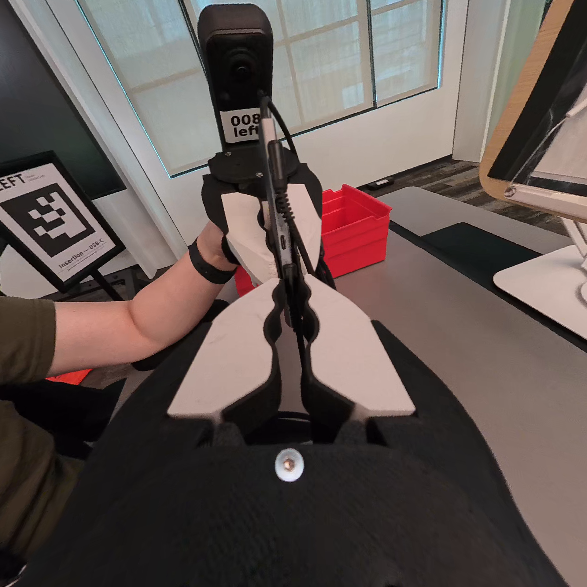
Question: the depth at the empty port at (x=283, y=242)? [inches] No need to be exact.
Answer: That's 6 in.

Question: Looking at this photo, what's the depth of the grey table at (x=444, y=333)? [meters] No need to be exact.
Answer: Around 0.32 m.

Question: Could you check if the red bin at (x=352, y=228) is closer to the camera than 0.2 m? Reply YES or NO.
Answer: NO.

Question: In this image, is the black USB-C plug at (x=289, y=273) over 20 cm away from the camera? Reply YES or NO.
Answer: NO.

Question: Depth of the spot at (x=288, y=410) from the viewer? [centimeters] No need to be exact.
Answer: About 30 cm.

